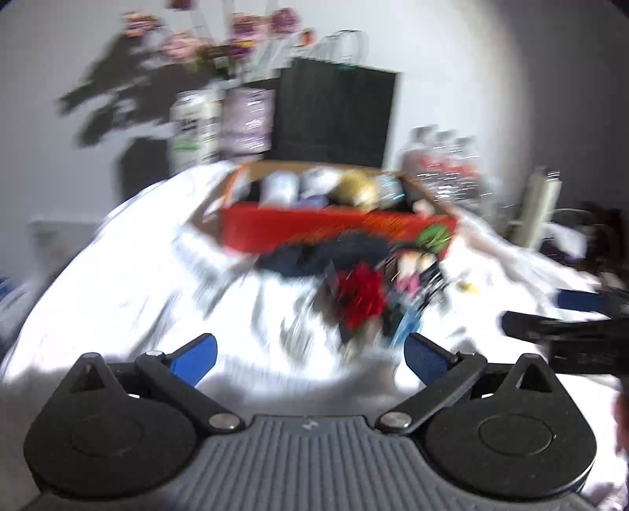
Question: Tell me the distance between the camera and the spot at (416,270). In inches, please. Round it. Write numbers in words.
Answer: Twelve inches.

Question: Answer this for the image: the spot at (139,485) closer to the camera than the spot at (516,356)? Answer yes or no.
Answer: Yes.

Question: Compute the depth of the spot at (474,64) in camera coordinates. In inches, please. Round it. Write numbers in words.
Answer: Twenty-three inches.

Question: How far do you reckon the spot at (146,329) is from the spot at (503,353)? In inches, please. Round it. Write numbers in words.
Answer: Fourteen inches.

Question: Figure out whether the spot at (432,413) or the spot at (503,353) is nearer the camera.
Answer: The spot at (432,413).

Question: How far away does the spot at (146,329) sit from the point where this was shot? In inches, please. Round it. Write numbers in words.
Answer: Nine inches.

